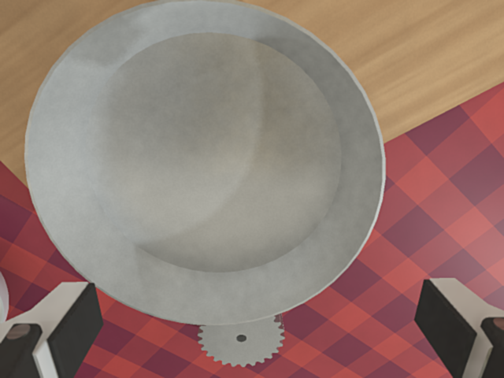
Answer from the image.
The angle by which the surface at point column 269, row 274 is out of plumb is 21 deg.
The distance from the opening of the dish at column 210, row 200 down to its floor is 3.0 centimetres.
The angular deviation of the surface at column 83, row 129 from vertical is 25 deg.
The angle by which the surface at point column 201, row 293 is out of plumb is 17 deg.
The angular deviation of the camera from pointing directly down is 25 deg.
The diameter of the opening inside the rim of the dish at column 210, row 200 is 14.1 centimetres.
